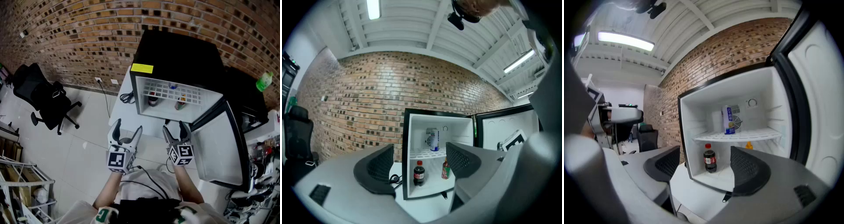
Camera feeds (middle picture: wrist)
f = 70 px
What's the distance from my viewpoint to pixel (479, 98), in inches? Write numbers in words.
forty-five inches
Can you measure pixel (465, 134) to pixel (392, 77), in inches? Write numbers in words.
forty-one inches
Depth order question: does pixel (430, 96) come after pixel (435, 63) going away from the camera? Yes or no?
no
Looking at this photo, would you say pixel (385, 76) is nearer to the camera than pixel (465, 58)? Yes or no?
yes
